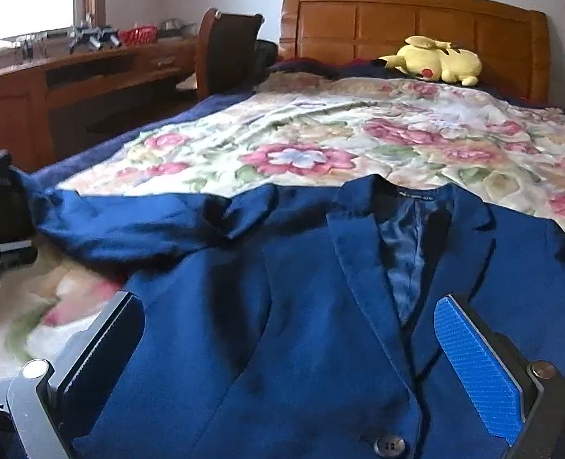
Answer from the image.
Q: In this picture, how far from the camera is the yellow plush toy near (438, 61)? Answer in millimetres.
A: 1245 mm
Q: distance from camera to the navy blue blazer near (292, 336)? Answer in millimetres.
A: 207 mm
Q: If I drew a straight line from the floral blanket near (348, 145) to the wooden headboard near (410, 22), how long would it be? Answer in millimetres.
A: 1281 mm
